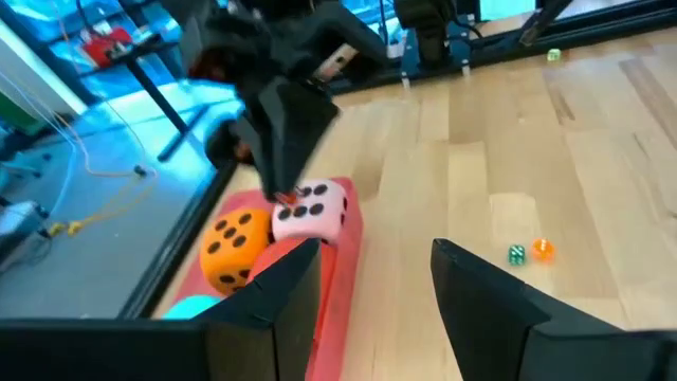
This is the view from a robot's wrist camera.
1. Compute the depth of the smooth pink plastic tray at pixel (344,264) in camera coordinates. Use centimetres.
about 35.0 cm
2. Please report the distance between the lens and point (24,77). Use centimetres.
about 334.6 cm
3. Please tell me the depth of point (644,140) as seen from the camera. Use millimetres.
about 392 mm
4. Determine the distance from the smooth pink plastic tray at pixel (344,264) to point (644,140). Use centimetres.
about 37.5 cm
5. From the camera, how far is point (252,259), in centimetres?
about 35.1 cm
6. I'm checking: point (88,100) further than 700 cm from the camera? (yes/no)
no
